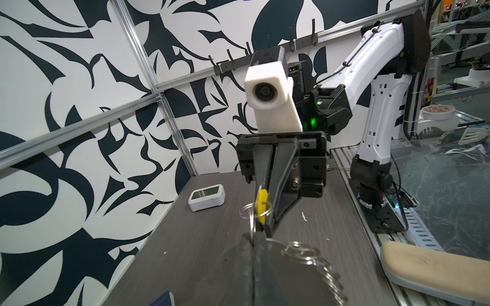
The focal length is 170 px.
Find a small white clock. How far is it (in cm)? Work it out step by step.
Location: (208, 196)
Edge pixels: (188, 202), (224, 193)
Size in pixels = √((224 − 188)² + (202 − 193)²) = 37 px
Actual size ≈ 14.6 cm
Depth = focal length × actual size / size in pixels = 170 × 14.6 / 37 = 67.1 cm
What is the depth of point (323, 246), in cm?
44.1
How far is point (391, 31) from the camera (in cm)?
31.7
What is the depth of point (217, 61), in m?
0.710
